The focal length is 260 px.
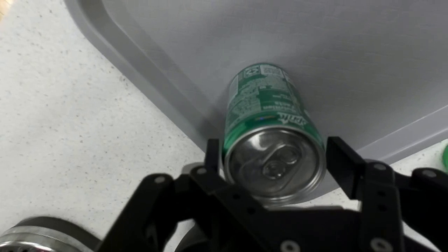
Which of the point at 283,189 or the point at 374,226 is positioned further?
the point at 283,189

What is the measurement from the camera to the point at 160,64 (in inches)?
8.56

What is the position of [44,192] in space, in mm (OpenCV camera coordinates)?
(-221, 84, 310)

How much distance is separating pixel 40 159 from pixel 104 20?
185 mm

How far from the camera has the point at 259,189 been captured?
14.7cm

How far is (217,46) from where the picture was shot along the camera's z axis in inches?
8.16

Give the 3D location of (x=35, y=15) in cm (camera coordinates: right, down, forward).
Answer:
(-15.2, -8.5, 20.4)

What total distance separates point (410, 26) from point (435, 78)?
0.055m

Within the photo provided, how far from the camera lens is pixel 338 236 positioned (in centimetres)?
8.0

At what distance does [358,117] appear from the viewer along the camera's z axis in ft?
0.773

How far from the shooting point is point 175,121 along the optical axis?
227 mm

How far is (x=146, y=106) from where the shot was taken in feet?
0.795

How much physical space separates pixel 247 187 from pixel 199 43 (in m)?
0.123

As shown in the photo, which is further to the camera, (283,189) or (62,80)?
(62,80)

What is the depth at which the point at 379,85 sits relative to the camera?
219mm

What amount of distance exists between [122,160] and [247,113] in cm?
19.0

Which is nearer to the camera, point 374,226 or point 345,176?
point 374,226

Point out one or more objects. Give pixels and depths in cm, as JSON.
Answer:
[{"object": "green can", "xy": [271, 120], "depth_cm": 13.1}]
